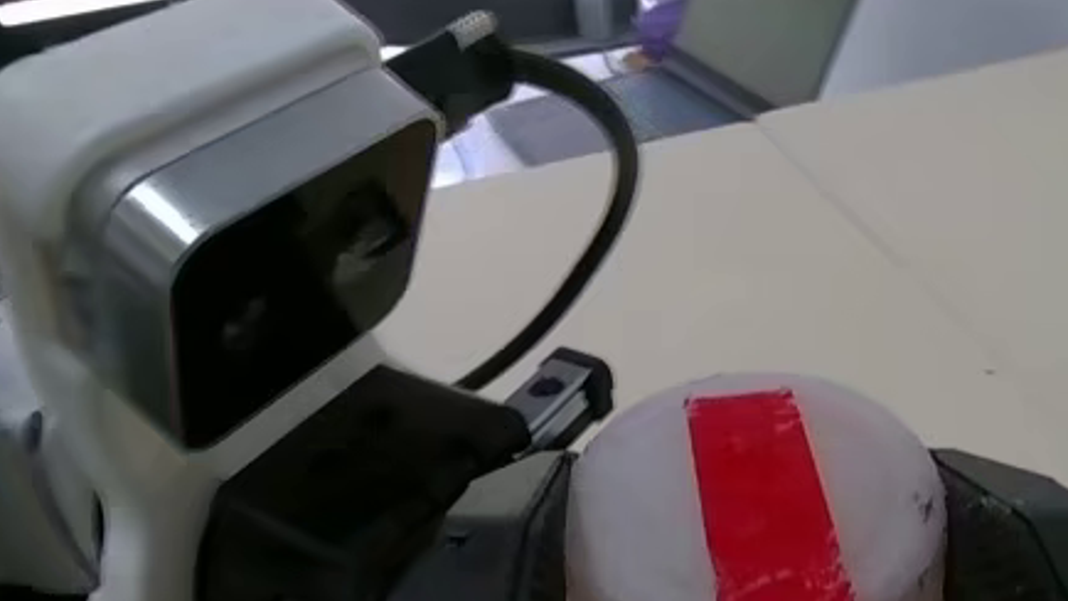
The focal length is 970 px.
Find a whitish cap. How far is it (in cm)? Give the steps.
Position in the image: (759, 560)
Opposite edges: (569, 576), (941, 576)
Apparent size = 941 − 569 = 372 px
Real size ≈ 3.3 cm
Distance = focal length × real size ÷ apparent size = 970 × 3.3 ÷ 372 = 8.6 cm
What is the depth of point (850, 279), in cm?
48.7
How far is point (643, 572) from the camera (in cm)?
8.5
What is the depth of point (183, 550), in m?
0.144
